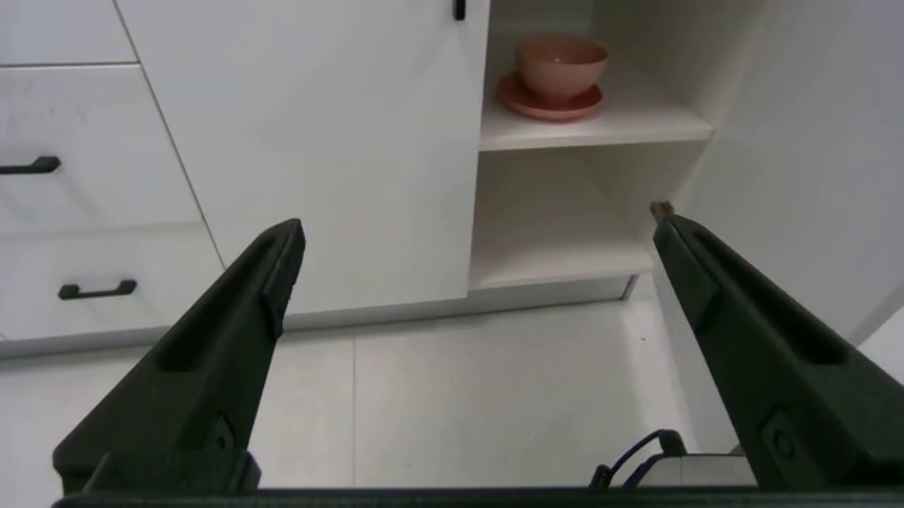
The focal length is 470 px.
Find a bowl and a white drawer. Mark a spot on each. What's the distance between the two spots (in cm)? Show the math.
Bowl: pixel (557, 83), depth: about 69.7 cm
White drawer: pixel (54, 30), depth: about 47.6 cm
Offset across the image: about 57.0 cm
Depth offset = 69.7 - 47.6 = 22.1 cm
Straight-line distance = sqrt(offset across the image^2 + depth offset^2) = sqrt(57.0^2 + 22.1^2) = 61.1 cm
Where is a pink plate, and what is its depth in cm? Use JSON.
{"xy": [516, 98], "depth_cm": 71.8}
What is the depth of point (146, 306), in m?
0.731
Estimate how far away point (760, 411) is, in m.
0.088
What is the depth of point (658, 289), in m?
0.944
